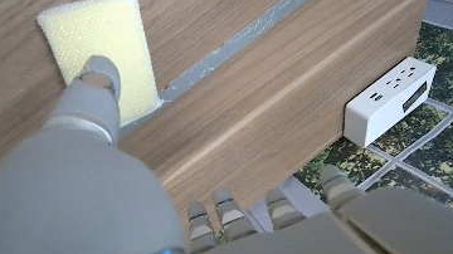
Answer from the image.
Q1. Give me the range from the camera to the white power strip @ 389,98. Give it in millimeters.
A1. 435 mm

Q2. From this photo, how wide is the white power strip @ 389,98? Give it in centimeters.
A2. 8 cm

